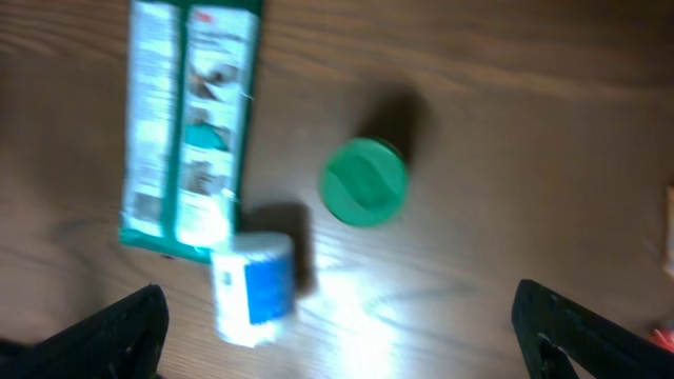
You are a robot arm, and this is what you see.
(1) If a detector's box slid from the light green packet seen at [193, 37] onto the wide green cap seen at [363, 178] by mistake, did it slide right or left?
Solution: Right
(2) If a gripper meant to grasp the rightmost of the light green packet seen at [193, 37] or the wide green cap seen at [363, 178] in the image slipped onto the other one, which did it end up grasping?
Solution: The light green packet
